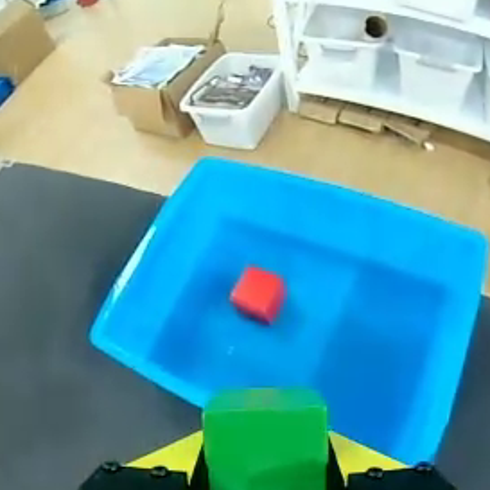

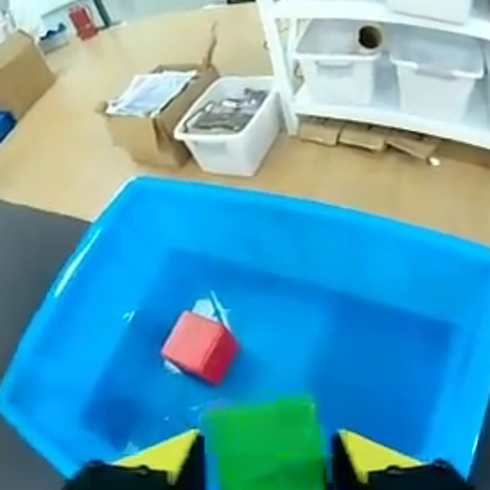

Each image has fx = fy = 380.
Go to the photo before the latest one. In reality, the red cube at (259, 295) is 3.6cm wide.
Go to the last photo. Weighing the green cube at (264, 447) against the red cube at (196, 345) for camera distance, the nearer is the green cube.
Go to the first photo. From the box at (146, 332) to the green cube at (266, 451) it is 21.4cm.
